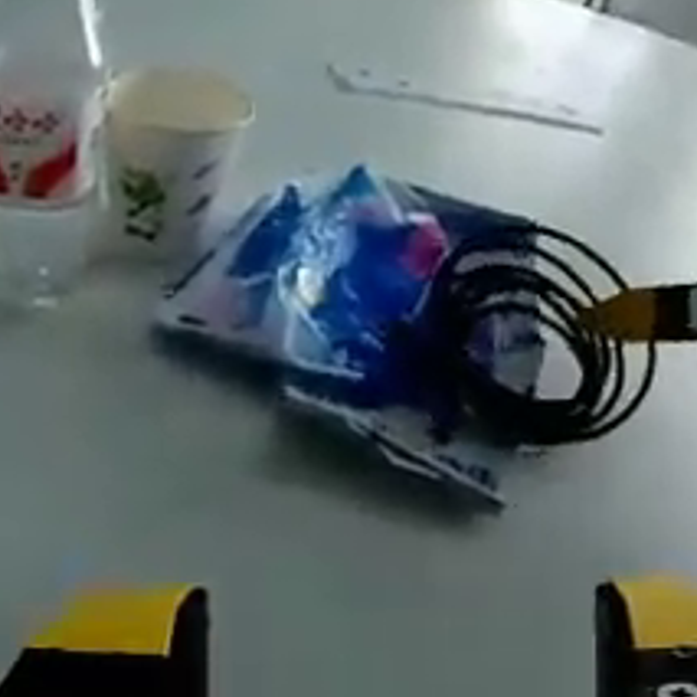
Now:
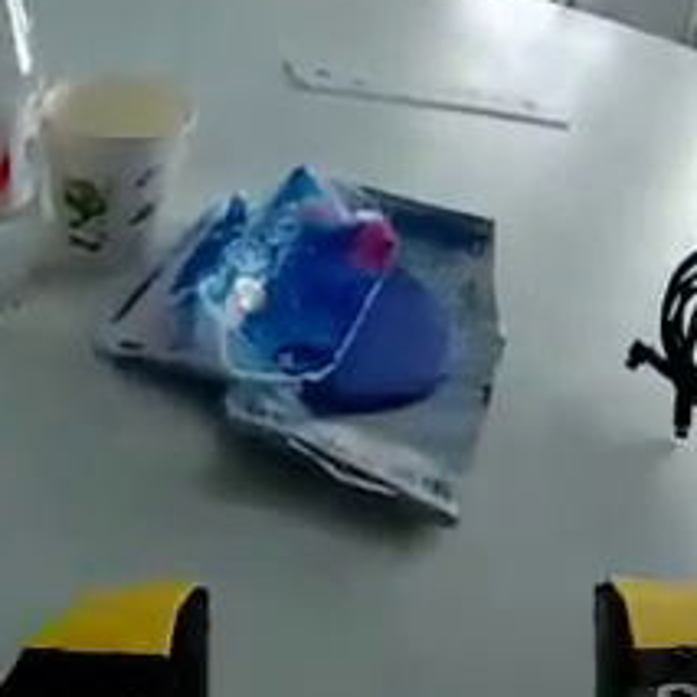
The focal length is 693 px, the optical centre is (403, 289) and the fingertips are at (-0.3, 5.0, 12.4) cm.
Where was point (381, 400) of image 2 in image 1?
[430, 392]
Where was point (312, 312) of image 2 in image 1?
[368, 307]
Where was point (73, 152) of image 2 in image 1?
[133, 143]
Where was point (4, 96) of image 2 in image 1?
[71, 86]
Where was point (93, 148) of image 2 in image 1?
[153, 140]
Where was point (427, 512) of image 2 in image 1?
[474, 498]
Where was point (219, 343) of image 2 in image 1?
[285, 326]
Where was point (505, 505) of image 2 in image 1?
[545, 496]
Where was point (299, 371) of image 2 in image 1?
[354, 366]
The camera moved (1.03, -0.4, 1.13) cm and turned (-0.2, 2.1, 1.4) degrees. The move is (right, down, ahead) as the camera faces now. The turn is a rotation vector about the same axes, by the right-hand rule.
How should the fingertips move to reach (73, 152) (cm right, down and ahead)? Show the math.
Match in image 1: (133, 143)
Lens distortion: too large to triangulate
Estimated depth ≈ 27.2 cm
Right of the camera ≈ -14.3 cm
Down from the camera ≈ -6.0 cm
Offset = (right, down, depth) − fingertips = (-14.3, -6.0, 27.2) − (-0.3, 5.0, 12.4) = (-14.0, -11.0, 14.8) cm
Between the fingers? no
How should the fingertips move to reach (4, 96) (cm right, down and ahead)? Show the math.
Match in image 1: (71, 86)
Lens distortion: too large to triangulate
Estimated depth ≈ 21.2 cm
Right of the camera ≈ -14.3 cm
Down from the camera ≈ -6.9 cm
Offset = (right, down, depth) − fingertips = (-14.3, -6.9, 21.2) − (-0.3, 5.0, 12.4) = (-14.0, -11.9, 8.8) cm
Between the fingers? no
